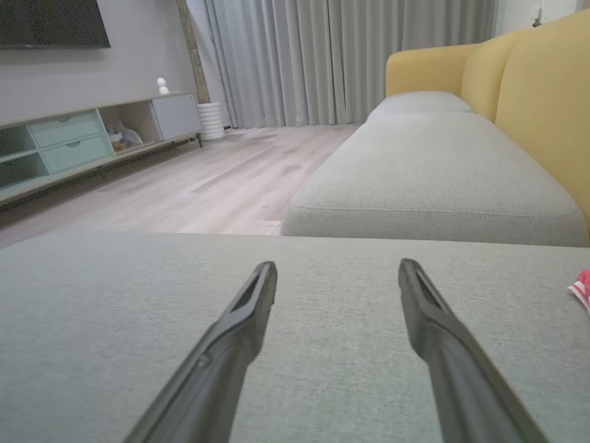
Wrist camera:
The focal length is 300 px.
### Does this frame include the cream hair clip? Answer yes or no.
No.

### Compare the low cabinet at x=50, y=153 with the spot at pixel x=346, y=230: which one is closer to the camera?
The spot at pixel x=346, y=230.

